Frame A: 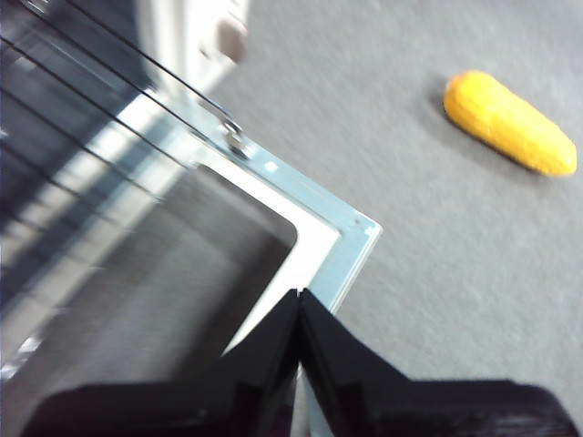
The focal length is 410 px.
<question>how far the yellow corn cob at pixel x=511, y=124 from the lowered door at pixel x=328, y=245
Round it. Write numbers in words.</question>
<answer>Twenty-one centimetres</answer>
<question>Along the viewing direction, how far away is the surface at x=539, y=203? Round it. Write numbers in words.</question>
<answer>Thirty-eight centimetres</answer>
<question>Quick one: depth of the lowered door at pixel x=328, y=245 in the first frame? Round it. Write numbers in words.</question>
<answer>Twenty-seven centimetres</answer>
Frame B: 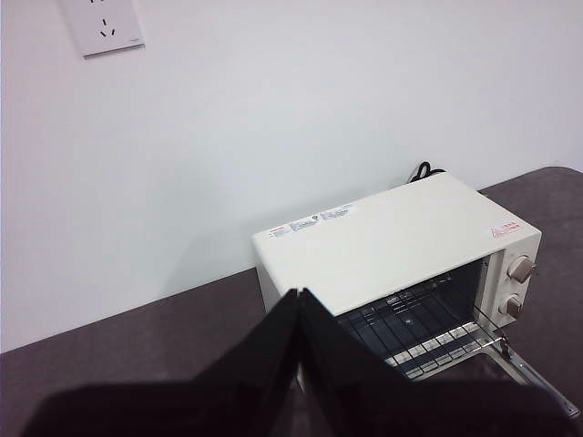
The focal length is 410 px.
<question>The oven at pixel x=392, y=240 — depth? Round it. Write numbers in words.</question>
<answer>Fifty-nine centimetres</answer>
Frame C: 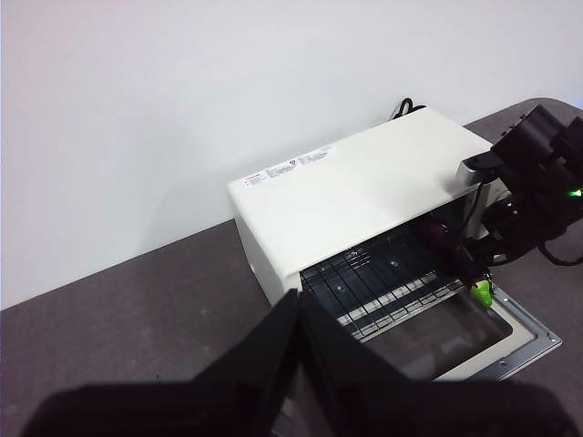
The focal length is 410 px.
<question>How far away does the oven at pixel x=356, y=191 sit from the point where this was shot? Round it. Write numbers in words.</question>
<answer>Fifty-five centimetres</answer>
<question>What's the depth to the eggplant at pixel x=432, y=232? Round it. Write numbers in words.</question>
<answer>Fifty-eight centimetres</answer>
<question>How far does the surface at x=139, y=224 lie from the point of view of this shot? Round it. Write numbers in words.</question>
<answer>Seventy-nine centimetres</answer>
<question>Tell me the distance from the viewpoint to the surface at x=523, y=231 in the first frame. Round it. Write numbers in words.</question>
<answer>Thirty-seven centimetres</answer>
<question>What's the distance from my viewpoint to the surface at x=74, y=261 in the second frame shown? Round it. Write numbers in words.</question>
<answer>Seventy-four centimetres</answer>
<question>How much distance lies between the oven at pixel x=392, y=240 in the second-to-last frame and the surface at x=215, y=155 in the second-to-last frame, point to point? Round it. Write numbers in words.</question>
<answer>Thirty-five centimetres</answer>
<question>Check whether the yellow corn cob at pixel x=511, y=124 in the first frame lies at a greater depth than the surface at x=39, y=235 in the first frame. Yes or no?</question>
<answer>Yes</answer>
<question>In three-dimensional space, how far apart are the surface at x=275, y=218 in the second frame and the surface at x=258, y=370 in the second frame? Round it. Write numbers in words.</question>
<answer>Seventy-eight centimetres</answer>
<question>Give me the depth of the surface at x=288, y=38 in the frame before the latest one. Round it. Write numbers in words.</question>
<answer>Sixty-nine centimetres</answer>
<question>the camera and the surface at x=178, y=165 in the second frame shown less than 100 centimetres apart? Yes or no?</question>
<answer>Yes</answer>
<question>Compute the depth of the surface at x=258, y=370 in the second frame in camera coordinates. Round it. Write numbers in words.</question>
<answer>Eight centimetres</answer>
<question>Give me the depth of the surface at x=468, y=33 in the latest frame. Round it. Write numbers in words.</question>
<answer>Eighty-six centimetres</answer>
